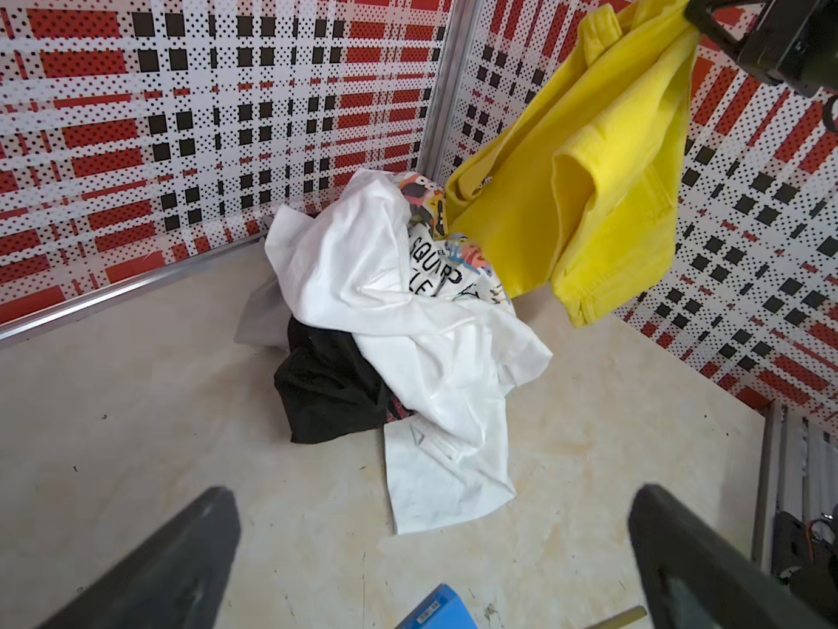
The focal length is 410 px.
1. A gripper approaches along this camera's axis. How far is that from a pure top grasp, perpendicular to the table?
46 deg.
